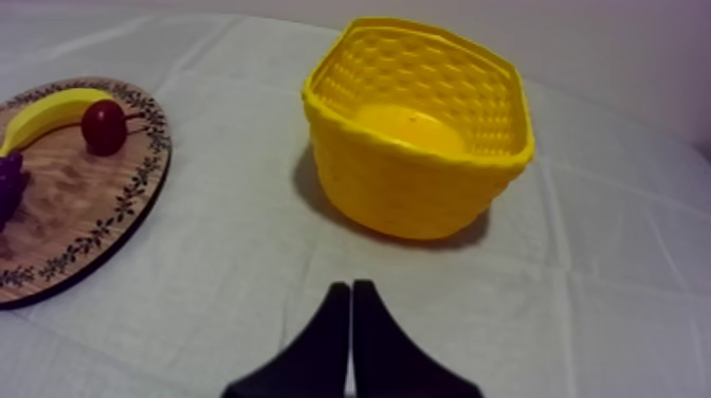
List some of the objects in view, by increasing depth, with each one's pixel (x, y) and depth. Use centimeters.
1. round wooden board: [77, 206]; 29.1 cm
2. red cherry: [104, 126]; 32.1 cm
3. yellow banana: [64, 107]; 33.7 cm
4. yellow plastic basket: [416, 128]; 45.1 cm

